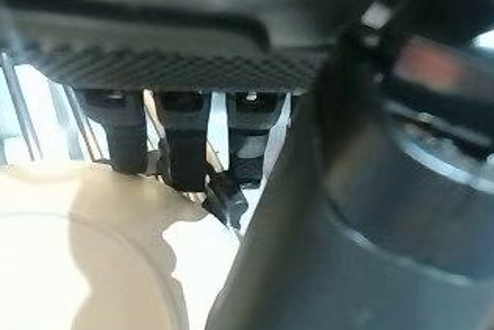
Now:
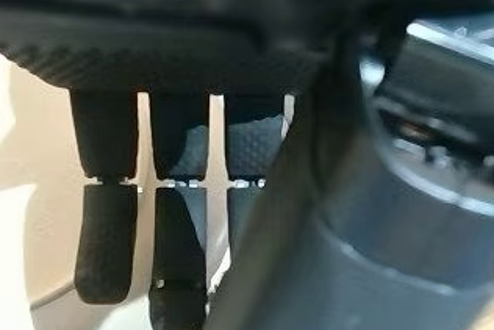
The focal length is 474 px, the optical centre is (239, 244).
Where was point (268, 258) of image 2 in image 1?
on the gripper
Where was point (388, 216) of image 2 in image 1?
on the gripper
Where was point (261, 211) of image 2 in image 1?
on the gripper
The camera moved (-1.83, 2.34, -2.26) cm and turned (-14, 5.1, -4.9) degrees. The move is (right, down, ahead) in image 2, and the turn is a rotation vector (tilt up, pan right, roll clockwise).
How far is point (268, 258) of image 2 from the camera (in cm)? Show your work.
In image 1: it moves with the camera, so can't triangulate
Estimated depth ≈ 6.1 cm
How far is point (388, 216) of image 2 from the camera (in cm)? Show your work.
In image 1: it moves with the camera, so can't triangulate
Estimated depth ≈ 4.9 cm
